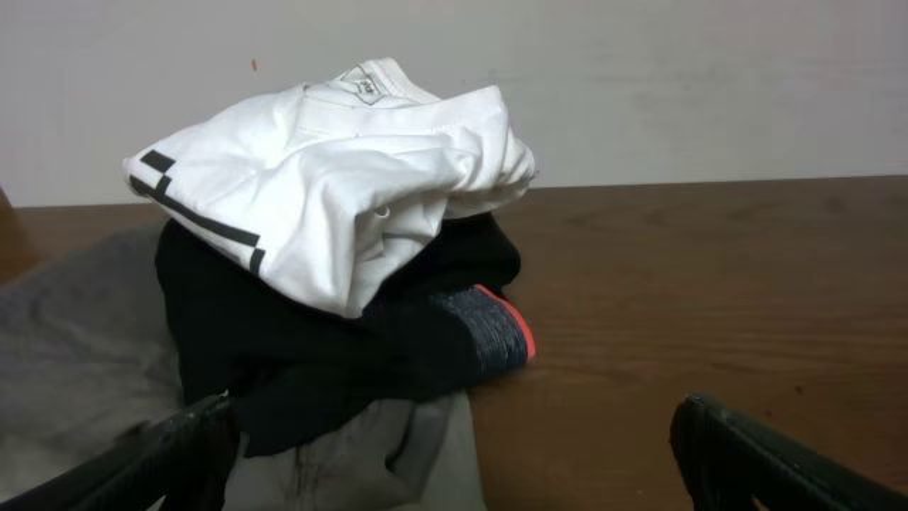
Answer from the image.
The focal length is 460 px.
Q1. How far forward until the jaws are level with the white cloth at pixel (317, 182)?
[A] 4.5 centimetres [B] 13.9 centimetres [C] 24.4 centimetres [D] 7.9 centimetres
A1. B

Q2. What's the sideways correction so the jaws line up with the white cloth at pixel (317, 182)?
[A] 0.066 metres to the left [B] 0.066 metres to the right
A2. A

